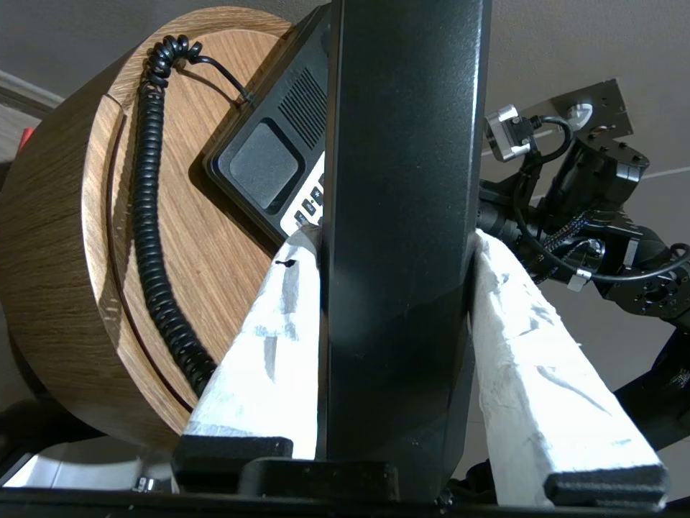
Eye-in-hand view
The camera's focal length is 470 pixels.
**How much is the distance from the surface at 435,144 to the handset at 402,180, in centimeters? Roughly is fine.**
1 cm

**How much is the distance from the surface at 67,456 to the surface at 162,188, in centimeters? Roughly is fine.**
42 cm

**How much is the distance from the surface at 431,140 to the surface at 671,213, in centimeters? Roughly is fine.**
100 cm

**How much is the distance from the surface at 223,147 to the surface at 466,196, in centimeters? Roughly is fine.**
28 cm

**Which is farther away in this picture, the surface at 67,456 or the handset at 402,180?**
the surface at 67,456

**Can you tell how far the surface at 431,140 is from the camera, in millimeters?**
89 mm

